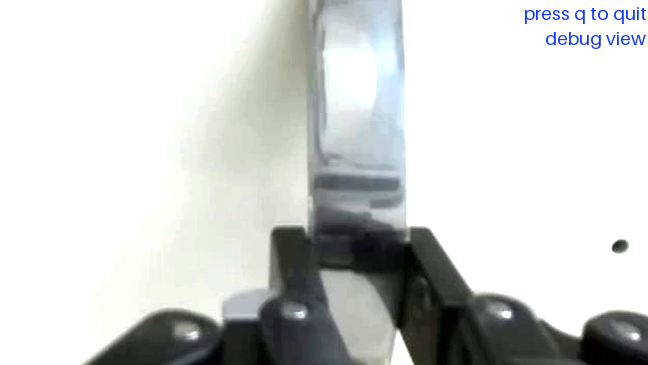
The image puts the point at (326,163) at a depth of 6.5 inches.
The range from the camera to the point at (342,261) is 6.6 inches.
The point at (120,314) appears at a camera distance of 8.0 inches.
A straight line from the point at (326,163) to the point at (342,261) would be 0.9 inches long.
